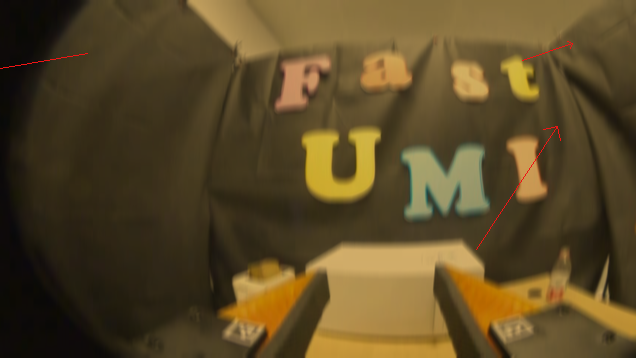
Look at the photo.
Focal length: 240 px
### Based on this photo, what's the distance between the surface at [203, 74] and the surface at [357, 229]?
123.4 centimeters

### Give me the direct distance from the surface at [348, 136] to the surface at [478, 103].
66.7 centimeters

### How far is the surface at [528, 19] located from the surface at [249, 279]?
315.2 centimeters

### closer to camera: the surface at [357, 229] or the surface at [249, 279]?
the surface at [249, 279]

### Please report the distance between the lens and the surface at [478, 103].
89.1 centimeters

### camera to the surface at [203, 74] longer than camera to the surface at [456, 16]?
no

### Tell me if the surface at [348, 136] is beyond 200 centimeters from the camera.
no

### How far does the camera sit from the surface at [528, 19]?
110.6 centimeters

